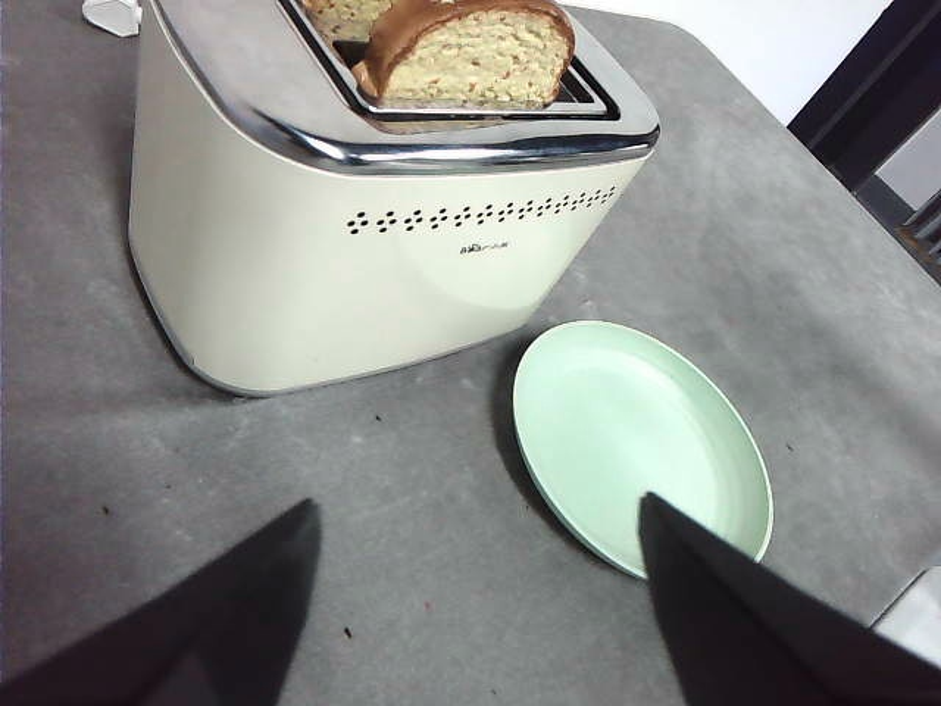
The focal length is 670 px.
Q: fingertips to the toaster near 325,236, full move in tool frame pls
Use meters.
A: left 0.064, up 0.021, forward 0.166
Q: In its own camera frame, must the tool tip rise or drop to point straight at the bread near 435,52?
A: up
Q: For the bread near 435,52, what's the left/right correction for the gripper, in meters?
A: left 0.019
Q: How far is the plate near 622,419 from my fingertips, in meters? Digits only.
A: 0.377
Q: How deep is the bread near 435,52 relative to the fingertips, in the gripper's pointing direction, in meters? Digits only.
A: 0.188
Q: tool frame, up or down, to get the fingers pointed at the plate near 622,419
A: down
